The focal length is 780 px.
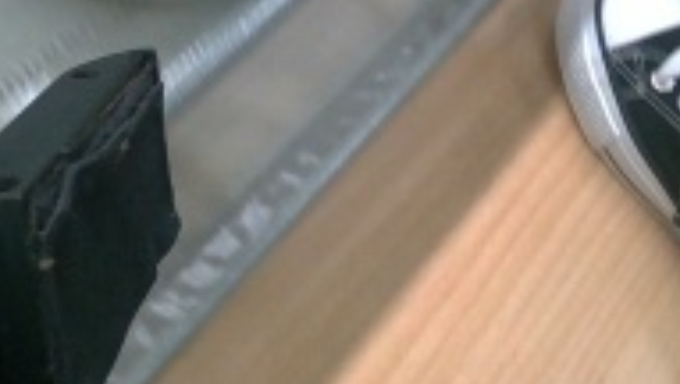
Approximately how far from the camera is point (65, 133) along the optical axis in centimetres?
8.3

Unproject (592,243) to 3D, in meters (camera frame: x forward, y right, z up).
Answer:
(0.356, 0.117, -0.024)

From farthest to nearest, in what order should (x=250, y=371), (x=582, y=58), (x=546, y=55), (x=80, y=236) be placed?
(x=546, y=55), (x=582, y=58), (x=250, y=371), (x=80, y=236)

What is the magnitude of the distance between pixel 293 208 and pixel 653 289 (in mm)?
168

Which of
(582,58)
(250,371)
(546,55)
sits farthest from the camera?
(546,55)

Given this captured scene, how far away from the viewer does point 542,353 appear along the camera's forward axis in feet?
1.108

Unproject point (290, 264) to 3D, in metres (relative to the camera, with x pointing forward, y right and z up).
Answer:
(0.341, -0.021, -0.031)

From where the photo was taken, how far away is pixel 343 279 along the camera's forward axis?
0.341 meters

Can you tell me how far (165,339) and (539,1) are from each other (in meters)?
0.249

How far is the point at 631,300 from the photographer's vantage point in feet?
1.145

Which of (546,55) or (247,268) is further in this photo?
(546,55)

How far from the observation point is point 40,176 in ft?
0.246

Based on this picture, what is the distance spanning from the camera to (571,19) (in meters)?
0.369

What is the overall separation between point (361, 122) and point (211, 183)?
0.074 metres

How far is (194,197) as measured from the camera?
345 millimetres

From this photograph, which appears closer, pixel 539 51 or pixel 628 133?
pixel 628 133

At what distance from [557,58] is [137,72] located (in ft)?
1.066

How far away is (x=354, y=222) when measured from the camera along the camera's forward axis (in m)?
0.350

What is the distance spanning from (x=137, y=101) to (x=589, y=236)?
30.0cm

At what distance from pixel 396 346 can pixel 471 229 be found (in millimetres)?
63

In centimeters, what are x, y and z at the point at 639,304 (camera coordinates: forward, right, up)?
(34.8, 13.5, -5.0)

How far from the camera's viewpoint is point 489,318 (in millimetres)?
341

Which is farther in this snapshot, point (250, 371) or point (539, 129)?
point (539, 129)
